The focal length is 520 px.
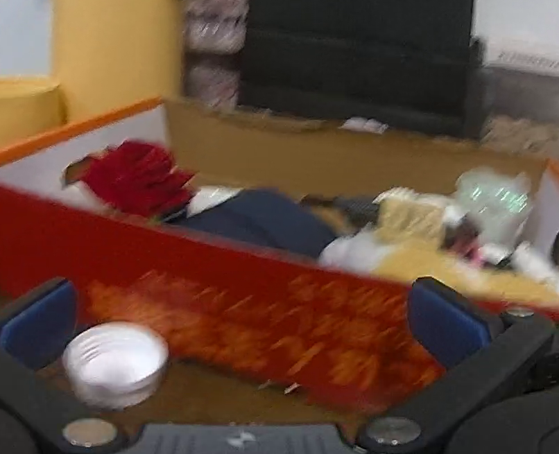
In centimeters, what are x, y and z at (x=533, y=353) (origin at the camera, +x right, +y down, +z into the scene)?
(4.2, 2.2, 7.8)

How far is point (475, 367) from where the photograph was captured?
0.075m

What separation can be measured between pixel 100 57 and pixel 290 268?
347 mm

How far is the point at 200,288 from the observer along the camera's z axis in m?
0.205

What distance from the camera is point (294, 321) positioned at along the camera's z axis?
0.649ft

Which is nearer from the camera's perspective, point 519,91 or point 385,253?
point 385,253

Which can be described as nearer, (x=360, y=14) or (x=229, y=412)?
(x=229, y=412)

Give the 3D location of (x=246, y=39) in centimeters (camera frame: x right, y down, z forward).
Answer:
(-3.6, -21.3, 56.2)

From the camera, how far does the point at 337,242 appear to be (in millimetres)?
288

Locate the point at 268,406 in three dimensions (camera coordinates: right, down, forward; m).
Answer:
(-0.004, 0.077, 0.212)

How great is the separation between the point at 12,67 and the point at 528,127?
0.860m

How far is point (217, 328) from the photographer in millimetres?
211

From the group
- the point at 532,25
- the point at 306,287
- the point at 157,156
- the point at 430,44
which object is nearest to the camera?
the point at 306,287

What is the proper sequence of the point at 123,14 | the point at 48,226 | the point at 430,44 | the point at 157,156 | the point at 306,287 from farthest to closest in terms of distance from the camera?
the point at 430,44 → the point at 123,14 → the point at 157,156 → the point at 48,226 → the point at 306,287

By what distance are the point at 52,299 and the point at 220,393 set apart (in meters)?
0.120

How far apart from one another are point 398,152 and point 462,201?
69mm

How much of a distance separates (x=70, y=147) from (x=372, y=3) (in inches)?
13.72

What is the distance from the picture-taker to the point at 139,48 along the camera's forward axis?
448 mm

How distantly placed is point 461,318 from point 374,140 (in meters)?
0.294

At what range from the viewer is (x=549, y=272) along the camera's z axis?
27.5cm

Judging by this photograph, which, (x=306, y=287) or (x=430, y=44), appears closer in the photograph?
(x=306, y=287)

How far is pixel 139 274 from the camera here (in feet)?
0.694

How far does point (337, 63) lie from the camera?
1.750 ft
